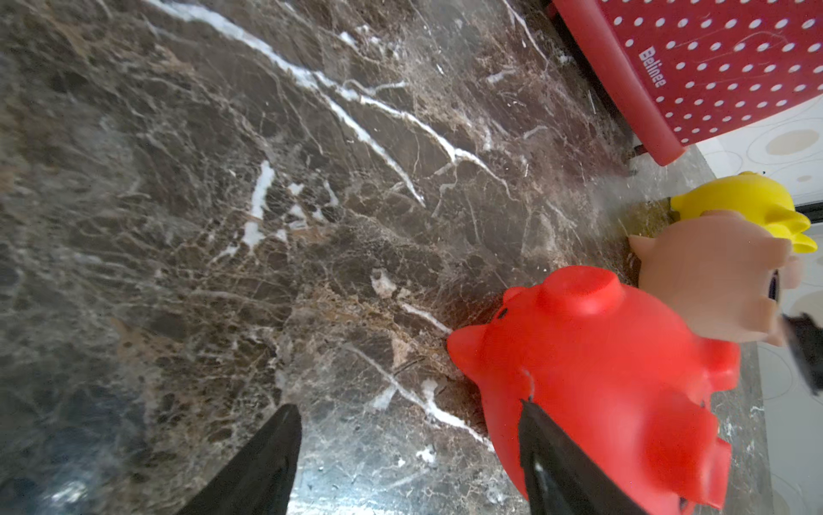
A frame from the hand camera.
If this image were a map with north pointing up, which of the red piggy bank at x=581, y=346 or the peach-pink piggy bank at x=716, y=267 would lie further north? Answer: the peach-pink piggy bank
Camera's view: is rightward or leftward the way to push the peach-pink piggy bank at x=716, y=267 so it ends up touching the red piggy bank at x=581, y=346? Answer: leftward
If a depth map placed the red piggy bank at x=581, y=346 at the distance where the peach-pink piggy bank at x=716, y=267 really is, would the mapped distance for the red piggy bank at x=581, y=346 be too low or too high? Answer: too high
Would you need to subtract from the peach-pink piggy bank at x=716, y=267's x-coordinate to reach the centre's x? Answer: yes
